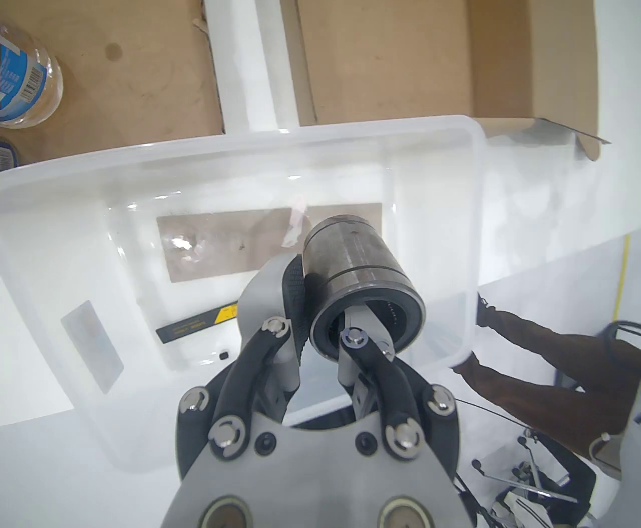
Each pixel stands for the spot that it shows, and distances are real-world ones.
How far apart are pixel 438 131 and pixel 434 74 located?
143mm

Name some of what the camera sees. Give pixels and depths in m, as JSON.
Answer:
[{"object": "grey metal cylindrical bearing", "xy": [358, 273], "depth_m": 0.116}]

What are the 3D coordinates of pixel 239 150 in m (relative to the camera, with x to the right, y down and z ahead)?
(-0.040, -0.066, 0.125)

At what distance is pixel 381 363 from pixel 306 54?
0.255 m

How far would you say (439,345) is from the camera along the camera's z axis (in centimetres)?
22.5

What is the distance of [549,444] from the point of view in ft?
5.431

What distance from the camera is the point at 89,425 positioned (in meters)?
0.137

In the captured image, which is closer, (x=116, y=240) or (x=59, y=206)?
(x=59, y=206)

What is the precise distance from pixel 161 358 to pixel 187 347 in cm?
2.7

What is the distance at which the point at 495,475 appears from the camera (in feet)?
6.033

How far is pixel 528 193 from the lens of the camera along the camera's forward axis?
1.022ft

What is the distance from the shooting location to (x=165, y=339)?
0.227m

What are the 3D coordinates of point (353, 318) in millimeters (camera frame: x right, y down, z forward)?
(17, 21, 110)

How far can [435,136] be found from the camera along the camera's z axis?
6.48 inches

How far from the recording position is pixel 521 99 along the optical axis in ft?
0.683

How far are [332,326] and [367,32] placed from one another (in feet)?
0.879

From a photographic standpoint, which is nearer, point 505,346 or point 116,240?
point 116,240

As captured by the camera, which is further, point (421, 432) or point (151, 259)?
point (151, 259)
